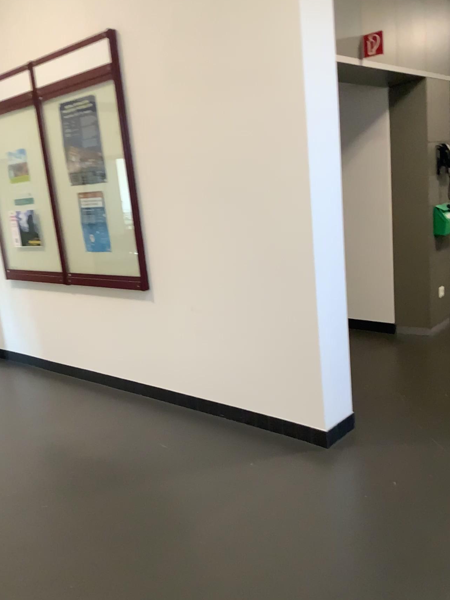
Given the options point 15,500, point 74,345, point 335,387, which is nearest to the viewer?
point 15,500

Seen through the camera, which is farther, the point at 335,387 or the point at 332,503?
the point at 335,387

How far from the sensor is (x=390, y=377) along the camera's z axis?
12.9ft

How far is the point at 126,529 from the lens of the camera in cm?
243

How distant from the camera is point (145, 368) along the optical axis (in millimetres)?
3953

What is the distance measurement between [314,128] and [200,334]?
1.42 metres

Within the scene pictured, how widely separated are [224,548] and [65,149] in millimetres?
2912

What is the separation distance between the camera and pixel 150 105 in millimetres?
3341

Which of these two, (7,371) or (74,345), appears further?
(7,371)

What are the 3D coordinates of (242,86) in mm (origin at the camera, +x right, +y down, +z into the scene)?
(91, -1093, 2890)

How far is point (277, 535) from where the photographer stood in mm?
2311

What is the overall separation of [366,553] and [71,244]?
118 inches

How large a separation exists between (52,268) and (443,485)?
3.21 m

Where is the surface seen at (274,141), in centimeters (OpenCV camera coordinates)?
(25, -79, 283)

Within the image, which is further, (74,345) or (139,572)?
(74,345)

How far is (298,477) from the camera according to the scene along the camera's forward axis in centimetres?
275

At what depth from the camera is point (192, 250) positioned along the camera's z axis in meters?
3.39

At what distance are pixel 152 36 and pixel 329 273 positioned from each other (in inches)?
66.6

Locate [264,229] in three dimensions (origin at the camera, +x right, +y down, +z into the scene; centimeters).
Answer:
(21, -38, 299)

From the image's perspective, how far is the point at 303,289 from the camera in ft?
9.49

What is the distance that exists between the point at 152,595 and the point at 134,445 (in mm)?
1278

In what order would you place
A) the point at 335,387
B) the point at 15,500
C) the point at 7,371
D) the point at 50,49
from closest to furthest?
1. the point at 15,500
2. the point at 335,387
3. the point at 50,49
4. the point at 7,371

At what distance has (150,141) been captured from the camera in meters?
3.41
